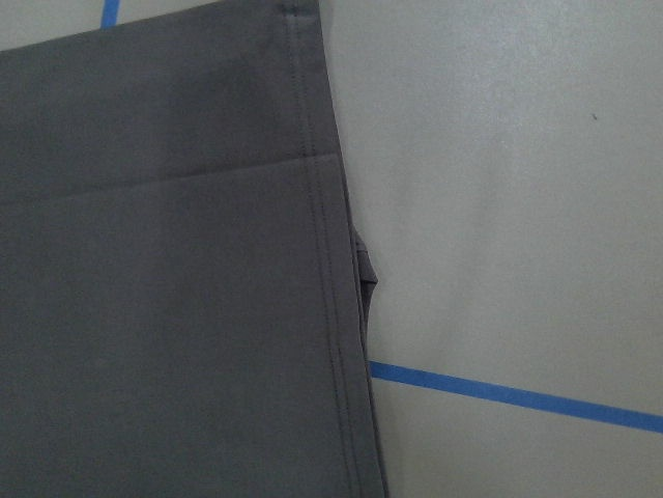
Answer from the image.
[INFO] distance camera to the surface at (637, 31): 28.1cm
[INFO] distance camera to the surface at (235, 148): 29.6cm
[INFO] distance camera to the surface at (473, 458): 28.7cm
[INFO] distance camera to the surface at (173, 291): 29.8cm
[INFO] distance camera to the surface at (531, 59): 28.6cm
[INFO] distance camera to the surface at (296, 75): 29.5cm
